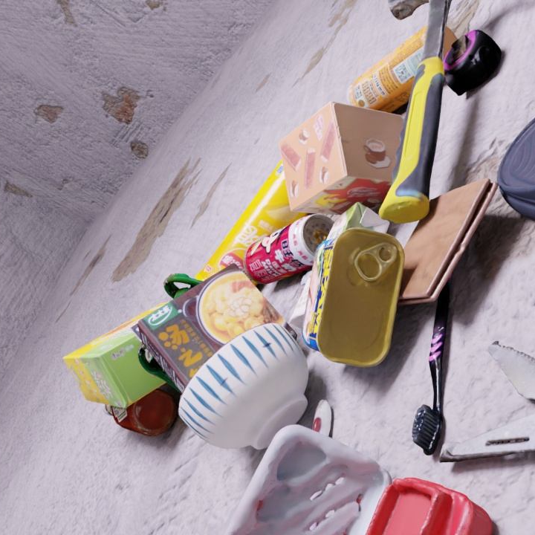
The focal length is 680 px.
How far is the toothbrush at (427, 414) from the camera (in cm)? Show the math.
Edge pixels: (450, 282), (419, 447)
Actual size across the line of sight ≈ 12.0 cm
Apparent size = √((450 − 419)² + (447 − 282)²) = 168 px
Distance = focal length × actual size / apparent size = 680 × 12.0 / 168 = 48.6 cm
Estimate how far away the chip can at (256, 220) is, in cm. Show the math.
Edge pixels: (281, 161), (196, 278)
Actual size across the line of sight ≈ 18.3 cm
Apparent size = √((281 − 196)² + (278 − 161)²) = 145 px
Distance = focal length × actual size / apparent size = 680 × 18.3 / 145 = 85.8 cm
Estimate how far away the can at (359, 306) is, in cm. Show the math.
Edge pixels: (362, 228), (338, 363)
Actual size across the line of sight ≈ 11.0 cm
Apparent size = √((362 − 338)² + (363 − 228)²) = 137 px
Distance = focal length × actual size / apparent size = 680 × 11.0 / 137 = 54.6 cm
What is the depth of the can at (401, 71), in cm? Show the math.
Edge pixels: (354, 105), (451, 30)
Actual size across the line of sight ≈ 14.2 cm
Apparent size = √((451 − 354)² + (105 − 30)²) = 123 px
Distance = focal length × actual size / apparent size = 680 × 14.2 / 123 = 78.5 cm
